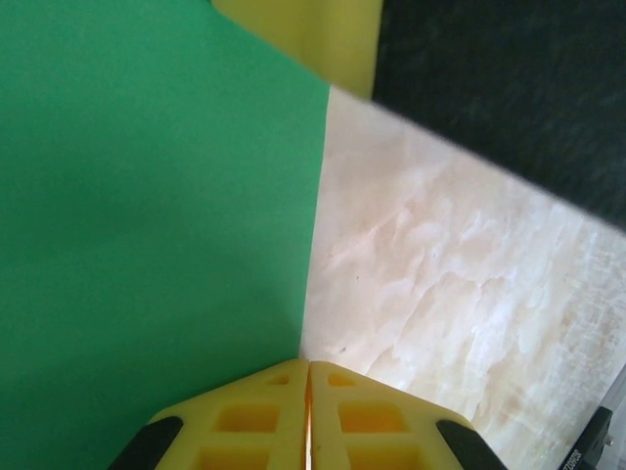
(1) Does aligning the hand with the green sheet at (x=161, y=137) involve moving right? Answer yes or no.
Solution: no
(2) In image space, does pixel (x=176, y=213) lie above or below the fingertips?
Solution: above
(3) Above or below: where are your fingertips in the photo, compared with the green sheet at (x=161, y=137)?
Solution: below
